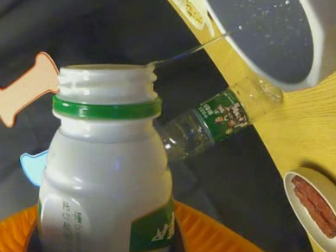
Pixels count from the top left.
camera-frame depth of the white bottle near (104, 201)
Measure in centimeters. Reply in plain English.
The white bottle near (104, 201) sits about 9 centimeters away.
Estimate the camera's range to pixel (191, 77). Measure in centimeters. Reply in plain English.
Estimated at 75 centimeters.
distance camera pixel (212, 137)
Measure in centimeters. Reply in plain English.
It's 35 centimeters away.
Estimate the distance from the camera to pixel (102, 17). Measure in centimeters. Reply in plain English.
Roughly 79 centimeters.
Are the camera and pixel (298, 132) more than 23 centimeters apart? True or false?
True
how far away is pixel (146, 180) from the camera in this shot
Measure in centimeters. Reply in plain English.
Estimated at 10 centimeters.
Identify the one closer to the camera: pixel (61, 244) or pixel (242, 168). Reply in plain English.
Pretty sure it's pixel (61, 244).
